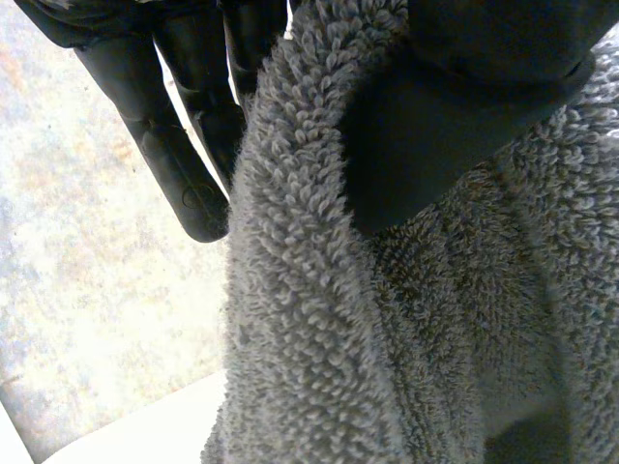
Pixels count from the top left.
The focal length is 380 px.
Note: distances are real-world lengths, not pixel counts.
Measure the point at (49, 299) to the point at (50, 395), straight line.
That's roughly 15.9 cm.

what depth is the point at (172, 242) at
Its depth is about 64.7 cm.

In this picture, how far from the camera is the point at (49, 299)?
60.9 cm.

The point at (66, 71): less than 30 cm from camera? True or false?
false

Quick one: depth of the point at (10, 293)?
Somewhere near 59.7 cm.

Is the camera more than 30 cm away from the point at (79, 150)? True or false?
true

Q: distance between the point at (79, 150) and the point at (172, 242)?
The distance is about 20.7 cm.

